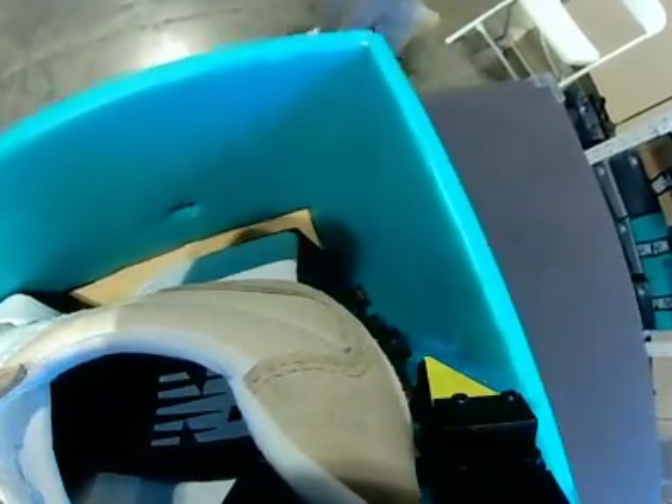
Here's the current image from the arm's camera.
Prompt: For the spot at pixel <196, 238> and the spot at pixel <616, 296>, whose distance to the camera is larger? Format: JSON
Response: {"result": "spot at pixel <616, 296>"}

Prompt: For the spot at pixel <341, 39> and the spot at pixel <165, 268>, whose distance to the camera is larger? Format: JSON
Response: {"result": "spot at pixel <165, 268>"}

Prompt: If I'm looking through this camera, how far away is the spot at pixel <335, 73> in centimeters? Format: JSON
Response: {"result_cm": 10.5}

Prompt: How far back from the lens is the spot at pixel <201, 80> in centimeters? Format: JSON
Response: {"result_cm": 8.5}

Prompt: how far is the spot at pixel <335, 73> from the spot at pixel <341, 39> in real life
Answer in centimeters. Format: JSON
Response: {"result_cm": 1.2}

